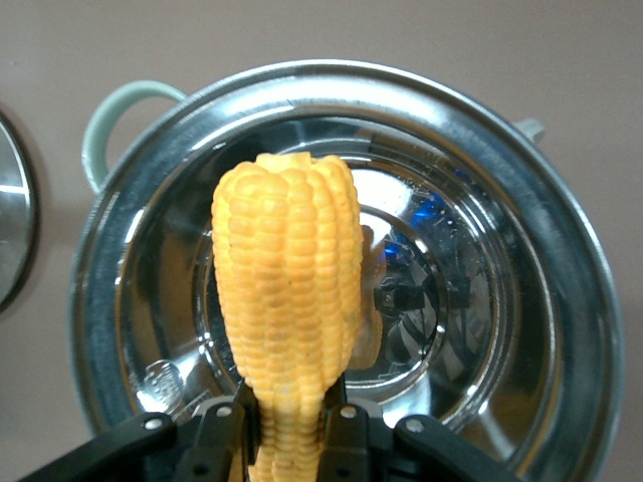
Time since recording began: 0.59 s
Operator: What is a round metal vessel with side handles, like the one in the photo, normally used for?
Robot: Cooking food
Operator: How far is pixel (318, 69) from where the picture was taken? In centimeters, please. Leave out the unit.
Robot: 15.5
Operator: Of pixel (528, 198) and the yellow-orange corn near (288, 301), which is a longer way from the camera?
Robot: pixel (528, 198)
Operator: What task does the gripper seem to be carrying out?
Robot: It seems to be moving an ear of corn into or out of a metal pot.
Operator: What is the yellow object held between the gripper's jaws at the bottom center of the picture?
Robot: An ear of corn
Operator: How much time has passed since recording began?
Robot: 0.59 seconds have passed since recording began.
